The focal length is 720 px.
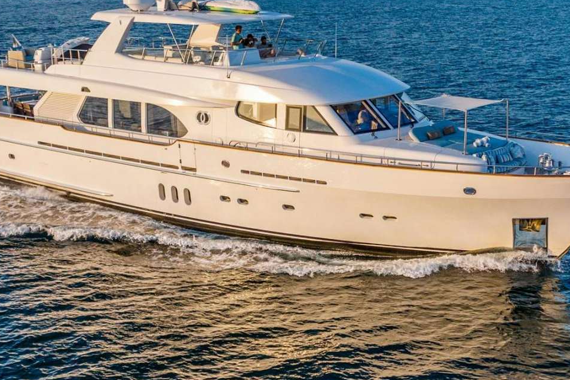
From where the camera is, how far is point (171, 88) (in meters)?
22.1

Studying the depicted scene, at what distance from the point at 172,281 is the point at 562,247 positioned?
33.5ft

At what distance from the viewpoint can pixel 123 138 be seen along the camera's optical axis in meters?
22.6

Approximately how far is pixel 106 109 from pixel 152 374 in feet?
36.4

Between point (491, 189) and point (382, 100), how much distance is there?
4.66 meters

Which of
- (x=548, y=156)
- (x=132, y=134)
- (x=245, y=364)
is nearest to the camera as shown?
(x=245, y=364)

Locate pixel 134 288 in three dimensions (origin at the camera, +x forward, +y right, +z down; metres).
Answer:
(18.71, -3.90, 2.53)

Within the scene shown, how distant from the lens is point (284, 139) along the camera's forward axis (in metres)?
20.3

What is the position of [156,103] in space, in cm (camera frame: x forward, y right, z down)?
(2189, -394, -265)

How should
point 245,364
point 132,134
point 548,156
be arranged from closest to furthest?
point 245,364, point 548,156, point 132,134

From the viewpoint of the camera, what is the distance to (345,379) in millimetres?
14934

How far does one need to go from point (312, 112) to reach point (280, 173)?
1.93 metres

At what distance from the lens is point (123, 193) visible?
2325cm

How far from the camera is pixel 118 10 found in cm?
2448

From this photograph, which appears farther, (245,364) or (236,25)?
(236,25)

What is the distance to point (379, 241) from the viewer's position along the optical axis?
19.9 metres

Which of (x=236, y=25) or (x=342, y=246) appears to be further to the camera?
(x=236, y=25)

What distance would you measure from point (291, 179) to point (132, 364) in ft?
22.6

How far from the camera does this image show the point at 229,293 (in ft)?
60.5

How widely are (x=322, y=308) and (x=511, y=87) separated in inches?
1133

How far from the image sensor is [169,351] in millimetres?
15886

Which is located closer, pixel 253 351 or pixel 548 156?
pixel 253 351

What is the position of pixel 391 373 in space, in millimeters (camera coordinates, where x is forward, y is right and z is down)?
(15127, 2211, 3801)
